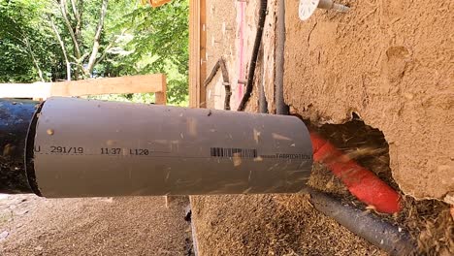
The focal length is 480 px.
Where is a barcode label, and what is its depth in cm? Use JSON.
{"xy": [233, 152], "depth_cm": 66.5}
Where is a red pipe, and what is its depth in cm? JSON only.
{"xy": [356, 176], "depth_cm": 79.8}
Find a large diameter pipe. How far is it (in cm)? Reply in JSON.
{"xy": [166, 150], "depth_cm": 63.2}
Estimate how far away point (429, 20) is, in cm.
55.5
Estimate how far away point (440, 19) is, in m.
0.542
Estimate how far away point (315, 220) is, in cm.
86.3
